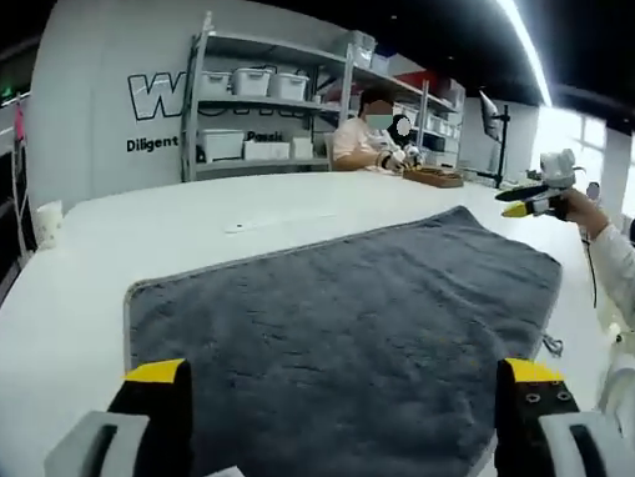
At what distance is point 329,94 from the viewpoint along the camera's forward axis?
280.6cm

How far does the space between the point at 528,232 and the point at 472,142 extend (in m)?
5.051

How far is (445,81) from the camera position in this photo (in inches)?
158.77

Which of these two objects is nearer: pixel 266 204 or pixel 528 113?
pixel 266 204

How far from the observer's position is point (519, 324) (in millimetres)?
231

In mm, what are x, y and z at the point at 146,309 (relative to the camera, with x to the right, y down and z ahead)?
(-180, 70, 226)

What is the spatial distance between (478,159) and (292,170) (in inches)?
154.04

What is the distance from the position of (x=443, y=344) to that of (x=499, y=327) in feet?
0.278

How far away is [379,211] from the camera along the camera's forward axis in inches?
25.81

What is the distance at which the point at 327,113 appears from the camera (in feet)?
9.600

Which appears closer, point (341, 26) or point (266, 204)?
point (266, 204)

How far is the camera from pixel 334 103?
2.812 m

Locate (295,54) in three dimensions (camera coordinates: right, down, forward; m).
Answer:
(-0.264, -1.822, 2.151)

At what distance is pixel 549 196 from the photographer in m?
0.343

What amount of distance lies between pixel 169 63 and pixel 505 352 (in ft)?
9.670

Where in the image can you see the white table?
(75,274)

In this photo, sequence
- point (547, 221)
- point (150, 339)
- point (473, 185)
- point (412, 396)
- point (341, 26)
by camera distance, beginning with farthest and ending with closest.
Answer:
point (341, 26) → point (473, 185) → point (547, 221) → point (150, 339) → point (412, 396)

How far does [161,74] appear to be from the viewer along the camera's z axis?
1.837 m
